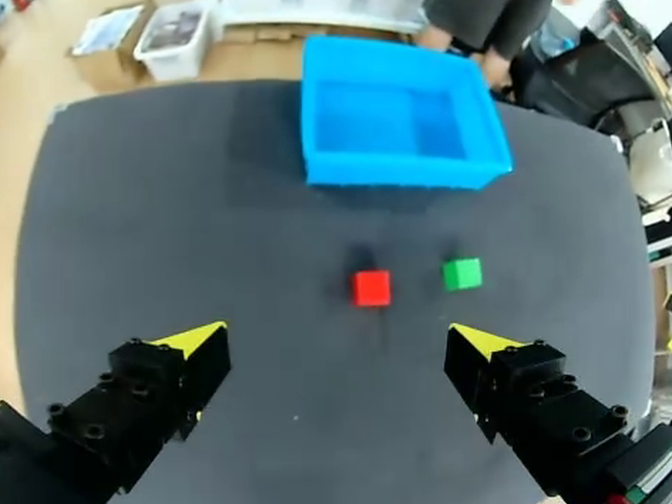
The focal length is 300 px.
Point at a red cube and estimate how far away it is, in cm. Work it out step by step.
Position in the image: (372, 288)
Endpoints: (350, 289), (390, 289)
Size in pixels = 390 - 350 = 40 px
True size ≈ 3.8 cm
Depth = focal length * true size / size in pixels = 300 * 3.8 / 40 = 28.5 cm
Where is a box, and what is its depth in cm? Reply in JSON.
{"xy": [399, 127], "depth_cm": 36.4}
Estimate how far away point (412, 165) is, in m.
0.277
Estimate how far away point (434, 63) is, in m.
0.339
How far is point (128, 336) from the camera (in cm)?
23.9
